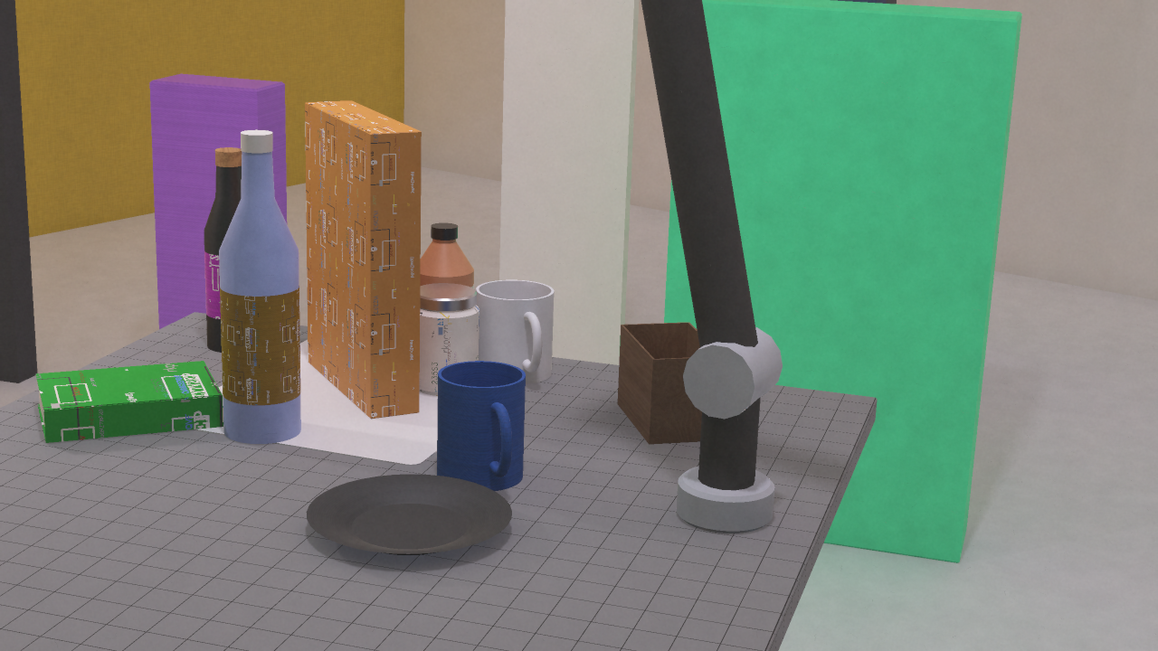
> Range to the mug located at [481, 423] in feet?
About 4.9 feet
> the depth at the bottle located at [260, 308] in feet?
About 5.2 feet
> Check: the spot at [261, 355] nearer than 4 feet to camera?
No
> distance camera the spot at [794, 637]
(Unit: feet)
About 8.5 feet
